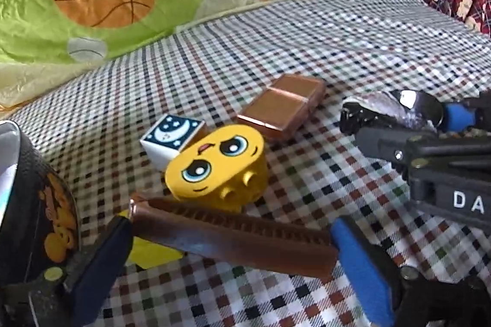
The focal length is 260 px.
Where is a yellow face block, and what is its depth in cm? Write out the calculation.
Pixel: (223, 171)
Edge pixels: (201, 139), (242, 205)
Apparent span = √((242 − 201)² + (205 − 139)²) = 78 px
Real span ≈ 4.7 cm
Distance = focal length × real span / apparent span = 260 × 4.7 / 78 = 15.7 cm
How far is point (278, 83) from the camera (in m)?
0.22
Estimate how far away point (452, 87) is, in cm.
20.0
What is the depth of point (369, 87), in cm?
22.2
